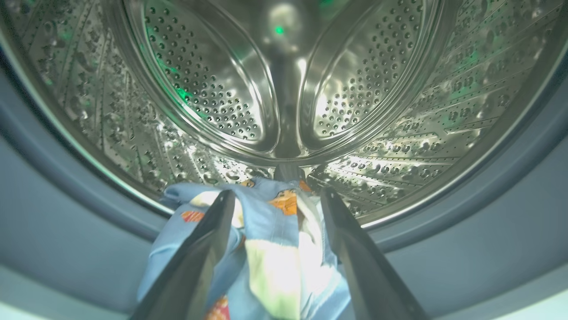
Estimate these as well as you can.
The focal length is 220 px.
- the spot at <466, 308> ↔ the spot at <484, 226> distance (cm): 5
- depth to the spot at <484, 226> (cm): 13
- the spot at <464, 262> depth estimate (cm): 12
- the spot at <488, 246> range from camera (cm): 12
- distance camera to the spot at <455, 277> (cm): 12
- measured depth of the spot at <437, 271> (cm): 13
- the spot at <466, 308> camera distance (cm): 11
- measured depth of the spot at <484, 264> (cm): 12
